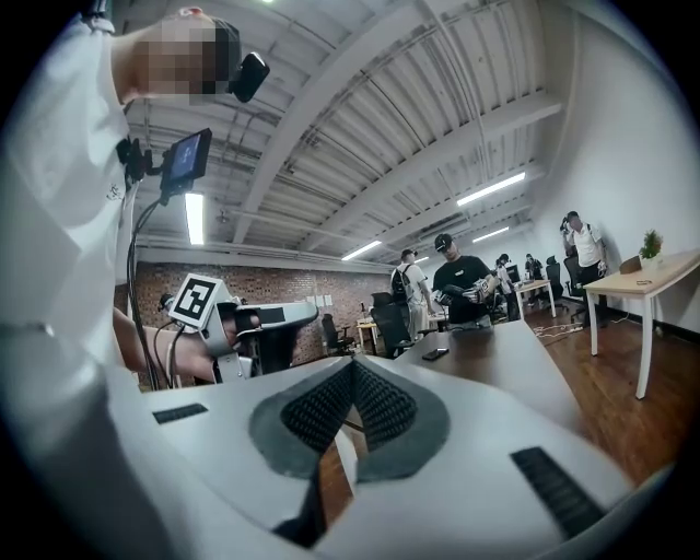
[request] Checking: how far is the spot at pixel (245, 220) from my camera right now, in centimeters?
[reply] Roughly 223 centimeters.
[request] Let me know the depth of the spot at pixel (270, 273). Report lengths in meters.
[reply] 3.69 meters.
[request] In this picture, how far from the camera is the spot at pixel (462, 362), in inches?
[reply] Depth: 25 inches.
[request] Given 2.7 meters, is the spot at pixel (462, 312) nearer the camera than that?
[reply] Yes.
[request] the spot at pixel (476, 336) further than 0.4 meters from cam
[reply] Yes.
